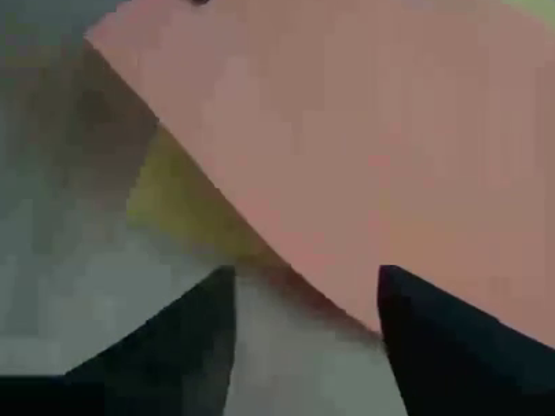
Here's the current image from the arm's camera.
1. How far is it from the surface at (285, 402) over to the surface at (99, 225)?
A. 0.06 m
B. 0.11 m
B
2. Of the two, the surface at (182, 269) and the surface at (517, 96), which one is farther back?
A. the surface at (182, 269)
B. the surface at (517, 96)
B
3. What distance separates the surface at (400, 337) from the camera?
A. 0.20 m
B. 0.09 m
C. 0.13 m
B
